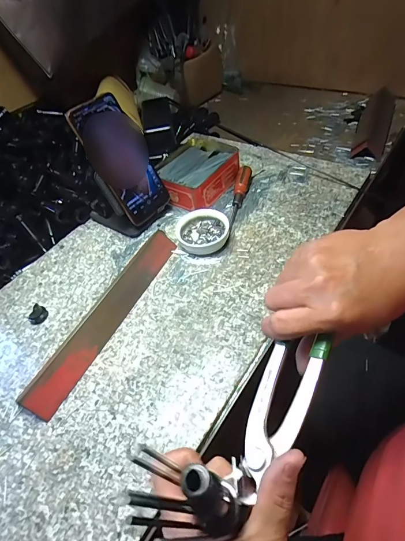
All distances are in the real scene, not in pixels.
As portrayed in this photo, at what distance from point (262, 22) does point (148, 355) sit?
83.8 centimetres

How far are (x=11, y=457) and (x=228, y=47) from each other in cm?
99.7

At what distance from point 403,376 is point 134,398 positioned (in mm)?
453

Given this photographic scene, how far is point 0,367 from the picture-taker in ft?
1.285

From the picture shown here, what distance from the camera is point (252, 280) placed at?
0.421 m

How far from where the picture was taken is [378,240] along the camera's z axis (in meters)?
0.247

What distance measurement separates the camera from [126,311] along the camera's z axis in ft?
1.377

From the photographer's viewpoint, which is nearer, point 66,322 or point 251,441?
point 251,441

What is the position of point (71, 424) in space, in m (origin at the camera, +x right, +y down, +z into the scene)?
(-0.130, 0.153, 0.334)

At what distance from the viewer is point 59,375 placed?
35.9 cm

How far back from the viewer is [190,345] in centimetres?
37.2

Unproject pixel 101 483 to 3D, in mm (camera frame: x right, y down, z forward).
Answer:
(-89, 187, 295)

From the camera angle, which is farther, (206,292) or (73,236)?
(73,236)

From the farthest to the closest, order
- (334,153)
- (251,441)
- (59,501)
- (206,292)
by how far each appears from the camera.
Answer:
1. (334,153)
2. (206,292)
3. (59,501)
4. (251,441)

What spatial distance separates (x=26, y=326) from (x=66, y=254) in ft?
0.421

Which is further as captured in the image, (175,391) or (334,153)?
(334,153)

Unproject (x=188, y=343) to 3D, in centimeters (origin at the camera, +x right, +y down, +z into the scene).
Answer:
(-1.5, 8.1, 37.4)

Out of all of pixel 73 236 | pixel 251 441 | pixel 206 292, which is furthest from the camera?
pixel 73 236

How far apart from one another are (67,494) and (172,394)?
122mm

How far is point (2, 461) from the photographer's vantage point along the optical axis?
321 mm

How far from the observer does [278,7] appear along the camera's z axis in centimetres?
72.7

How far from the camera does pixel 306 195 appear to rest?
51.4cm

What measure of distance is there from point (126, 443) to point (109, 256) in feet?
0.854
